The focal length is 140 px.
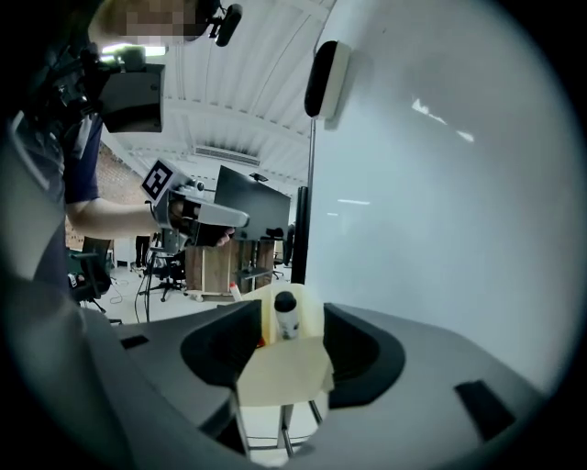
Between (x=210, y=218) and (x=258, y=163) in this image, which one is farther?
(x=258, y=163)

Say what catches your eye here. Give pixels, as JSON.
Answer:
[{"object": "cream tray", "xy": [280, 368]}]

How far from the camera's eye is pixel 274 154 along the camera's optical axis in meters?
3.032

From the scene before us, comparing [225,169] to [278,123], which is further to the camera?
[278,123]

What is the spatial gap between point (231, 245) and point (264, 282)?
0.781 meters

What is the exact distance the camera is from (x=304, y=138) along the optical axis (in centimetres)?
232.6

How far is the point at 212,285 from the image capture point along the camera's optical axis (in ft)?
5.914

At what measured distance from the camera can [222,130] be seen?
215.2 centimetres

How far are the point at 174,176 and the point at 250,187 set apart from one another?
57.32 inches

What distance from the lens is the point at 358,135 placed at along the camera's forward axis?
9.7 centimetres

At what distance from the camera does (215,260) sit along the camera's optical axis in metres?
1.819

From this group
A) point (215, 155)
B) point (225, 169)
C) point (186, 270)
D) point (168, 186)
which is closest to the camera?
point (168, 186)

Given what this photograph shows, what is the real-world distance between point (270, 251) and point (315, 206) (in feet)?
6.505

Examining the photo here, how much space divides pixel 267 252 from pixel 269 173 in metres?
2.736

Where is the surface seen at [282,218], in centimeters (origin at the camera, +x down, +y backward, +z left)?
(-21.2, -208.4, 16.5)

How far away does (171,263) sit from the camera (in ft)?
5.854

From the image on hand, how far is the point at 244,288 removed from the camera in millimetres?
1939

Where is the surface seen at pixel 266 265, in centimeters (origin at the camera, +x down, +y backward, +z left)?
(52.5, -209.3, 41.1)
